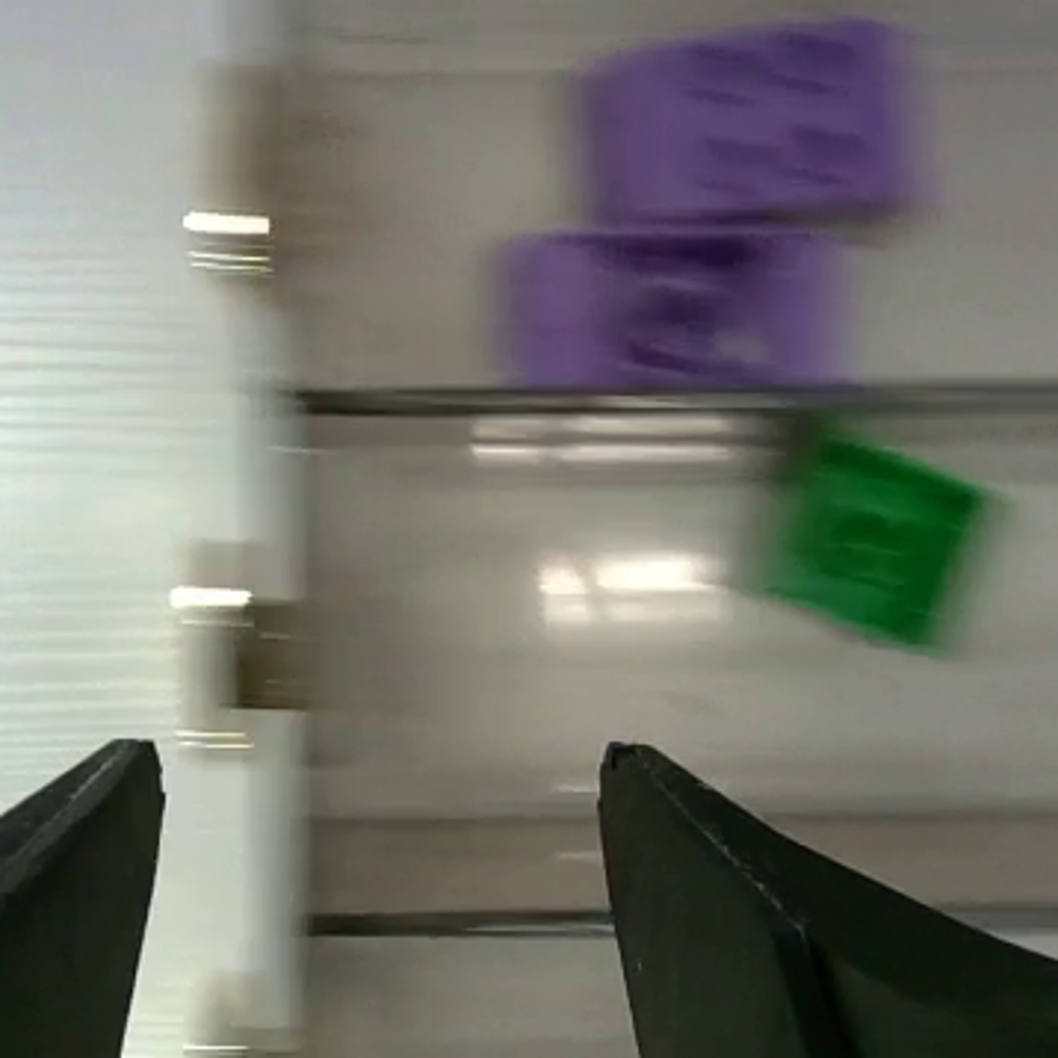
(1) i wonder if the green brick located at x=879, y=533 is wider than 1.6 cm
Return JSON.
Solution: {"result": true}
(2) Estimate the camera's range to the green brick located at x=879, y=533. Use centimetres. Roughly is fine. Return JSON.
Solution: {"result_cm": 21}
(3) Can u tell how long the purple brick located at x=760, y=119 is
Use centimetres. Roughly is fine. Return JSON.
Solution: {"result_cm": 6}
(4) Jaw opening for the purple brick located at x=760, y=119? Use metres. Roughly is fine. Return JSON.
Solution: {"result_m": 0.03}
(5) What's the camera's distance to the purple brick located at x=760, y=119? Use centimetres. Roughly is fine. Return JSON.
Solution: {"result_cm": 20}
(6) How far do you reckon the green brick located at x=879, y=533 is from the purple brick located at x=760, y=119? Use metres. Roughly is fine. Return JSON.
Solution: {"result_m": 0.08}
